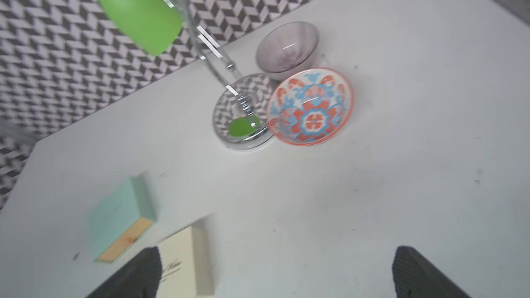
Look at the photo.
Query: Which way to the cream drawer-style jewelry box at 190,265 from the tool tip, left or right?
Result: Left, as far as I can tell.
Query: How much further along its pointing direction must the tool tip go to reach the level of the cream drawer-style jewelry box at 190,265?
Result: 124 mm or so.
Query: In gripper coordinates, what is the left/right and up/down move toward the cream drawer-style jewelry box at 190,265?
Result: It's 81 mm left and 197 mm down in the gripper's frame.
